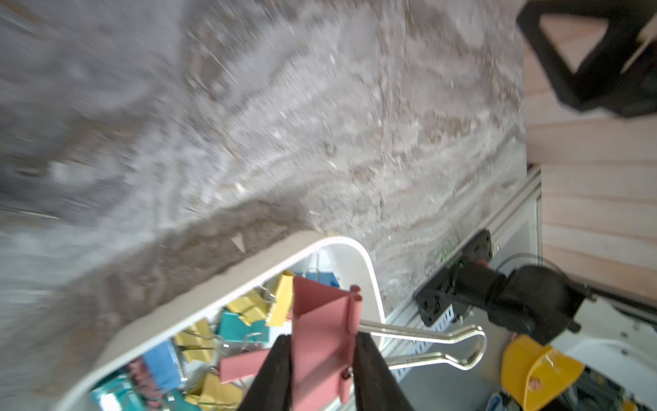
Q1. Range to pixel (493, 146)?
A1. Pixel (493, 146) is at a depth of 16.0 inches.

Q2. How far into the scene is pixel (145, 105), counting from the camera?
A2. Along the camera's viewing axis, pixel (145, 105) is 6.7 inches out.

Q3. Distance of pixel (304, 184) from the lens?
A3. The z-distance from the camera to pixel (304, 184) is 9.6 inches.

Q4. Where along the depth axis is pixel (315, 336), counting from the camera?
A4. The camera sees pixel (315, 336) at a depth of 3.3 inches.

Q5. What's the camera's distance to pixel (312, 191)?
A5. Measured from the camera, pixel (312, 191) is 9.8 inches away.

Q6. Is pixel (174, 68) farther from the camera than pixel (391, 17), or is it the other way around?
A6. Between pixel (174, 68) and pixel (391, 17), the more distant from the lens is pixel (391, 17).

